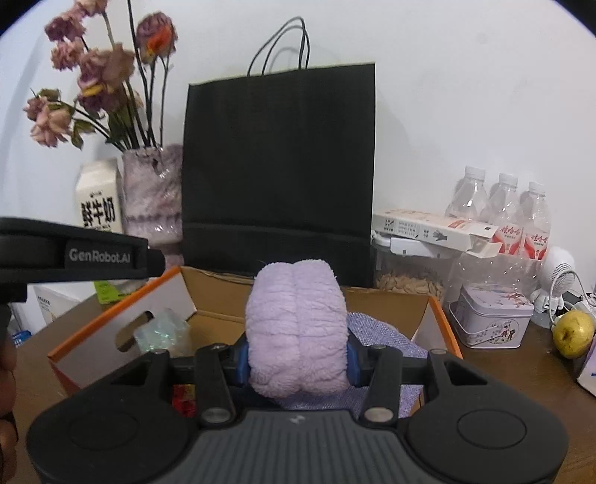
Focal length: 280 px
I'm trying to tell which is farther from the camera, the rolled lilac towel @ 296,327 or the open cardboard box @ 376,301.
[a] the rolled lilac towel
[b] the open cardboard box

b

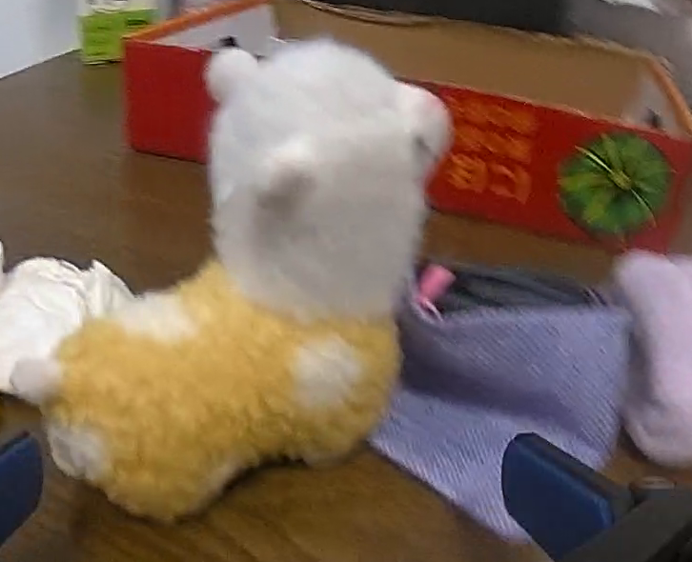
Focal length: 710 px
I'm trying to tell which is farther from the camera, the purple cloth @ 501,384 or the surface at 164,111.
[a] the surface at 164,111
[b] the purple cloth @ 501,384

a

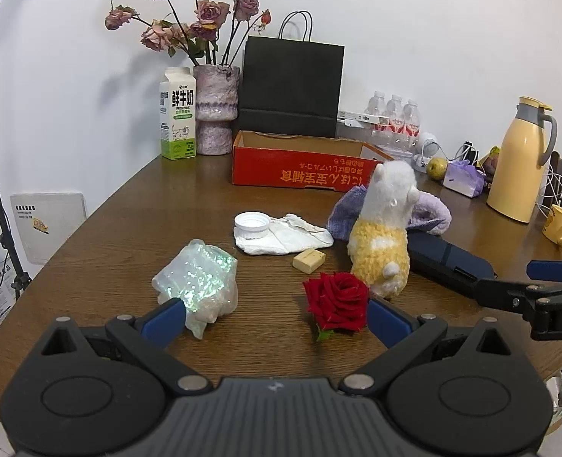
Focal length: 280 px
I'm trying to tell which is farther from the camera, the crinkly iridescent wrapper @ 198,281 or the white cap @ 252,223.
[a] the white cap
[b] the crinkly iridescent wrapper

a

